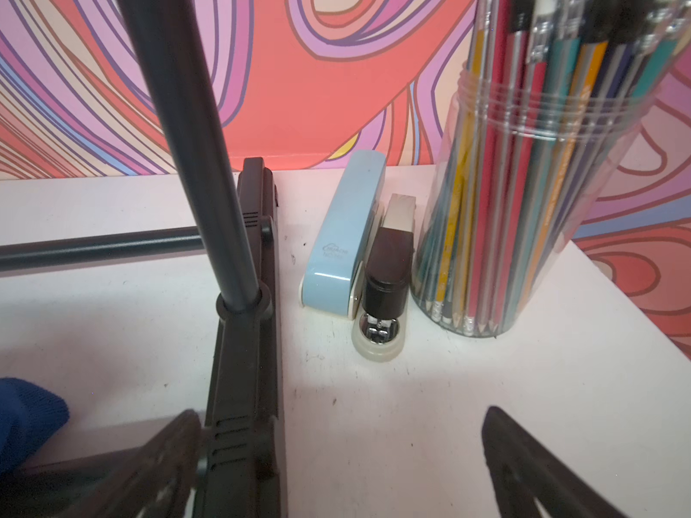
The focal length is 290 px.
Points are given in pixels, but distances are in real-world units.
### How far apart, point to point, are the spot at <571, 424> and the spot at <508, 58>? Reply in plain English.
~192 millimetres

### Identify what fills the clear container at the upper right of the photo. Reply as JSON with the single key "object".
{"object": "pencils"}

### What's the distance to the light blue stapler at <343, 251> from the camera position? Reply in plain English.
The light blue stapler at <343, 251> sits about 203 millimetres away.

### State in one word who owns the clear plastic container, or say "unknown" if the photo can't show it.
unknown

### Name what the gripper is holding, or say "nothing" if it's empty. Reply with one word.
nothing

